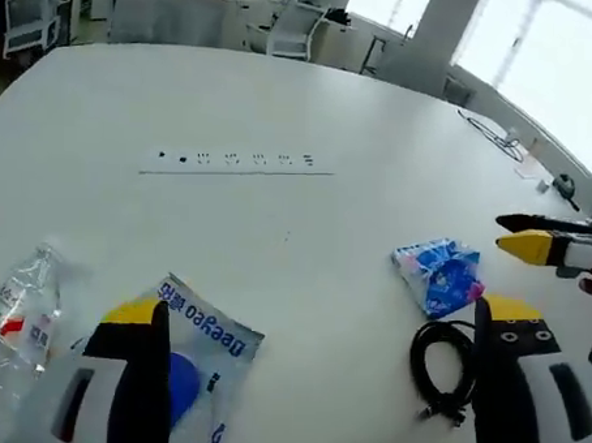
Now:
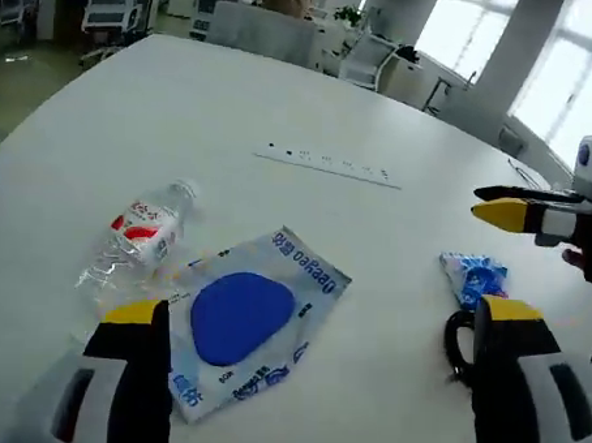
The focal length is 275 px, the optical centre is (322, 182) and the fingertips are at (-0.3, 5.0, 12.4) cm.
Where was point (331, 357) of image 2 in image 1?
[263, 424]
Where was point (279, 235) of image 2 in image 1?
[166, 286]
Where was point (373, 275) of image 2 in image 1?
[307, 300]
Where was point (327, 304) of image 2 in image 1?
[240, 370]
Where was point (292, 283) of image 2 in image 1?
[189, 350]
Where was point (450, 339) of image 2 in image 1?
[417, 364]
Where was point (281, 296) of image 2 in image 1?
[179, 368]
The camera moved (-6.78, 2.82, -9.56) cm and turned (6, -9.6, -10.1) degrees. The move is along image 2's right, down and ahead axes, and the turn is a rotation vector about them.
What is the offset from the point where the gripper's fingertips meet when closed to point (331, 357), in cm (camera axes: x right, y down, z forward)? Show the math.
Match in image 1: (263, 424)
Lens distortion: too large to triangulate
Depth by eye ≈ 22.8 cm
Right of the camera ≈ 0.9 cm
Down from the camera ≈ 17.1 cm
From the fingertips = (right, down, depth) − fingertips = (0.9, 17.1, 22.8) − (-0.3, 5.0, 12.4) = (1.2, 12.1, 10.4) cm
Between the fingers? no
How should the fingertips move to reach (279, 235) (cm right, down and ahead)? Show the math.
Match in image 1: (166, 286)
Lens distortion: too large to triangulate
Depth by eye ≈ 30.6 cm
Right of the camera = (x − centre x) × depth / focal length = (279 − 322) × 30.6 / 275 = -4.8 cm
Down from the camera = (y − centre y) × depth / focal length = (235 − 182) × 30.6 / 275 = 5.9 cm
From the fingertips = (right, down, depth) − fingertips = (-4.8, 5.9, 30.6) − (-0.3, 5.0, 12.4) = (-4.5, 0.9, 18.2) cm
Between the fingers? no
